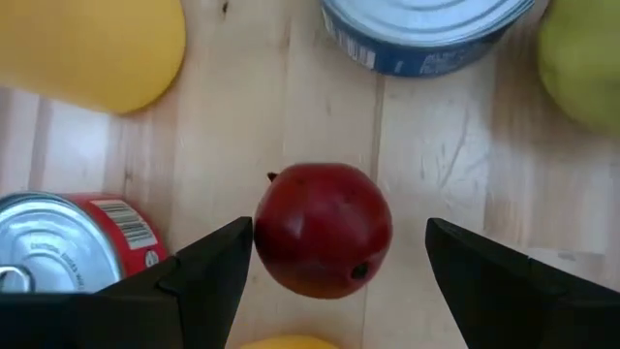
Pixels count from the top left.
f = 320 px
Question: Suppose the red-labelled can @ (x=58, y=252) stays put and the blue-labelled can @ (x=426, y=34) is blown toward it. Would the blue-labelled can @ (x=426, y=34) drift to the right in the photo?
a: no b: yes
Answer: a

Question: If paper is unrolled rightward across the image from beyond both, which of the yellow bottle @ (x=92, y=48) or the blue-labelled can @ (x=426, y=34) vanishes under it first?
a: the blue-labelled can b: the yellow bottle
Answer: b

Question: Which way in the image should the red-labelled can @ (x=58, y=252) be dragged so it ends up nearer the small round dark-red fruit @ (x=323, y=229), left or right?
a: right b: left
Answer: a

Question: If I'm facing the camera, should I look to my right or left of the yellow bottle @ (x=92, y=48) to find the small round dark-red fruit @ (x=323, y=229)?
a: left b: right
Answer: a

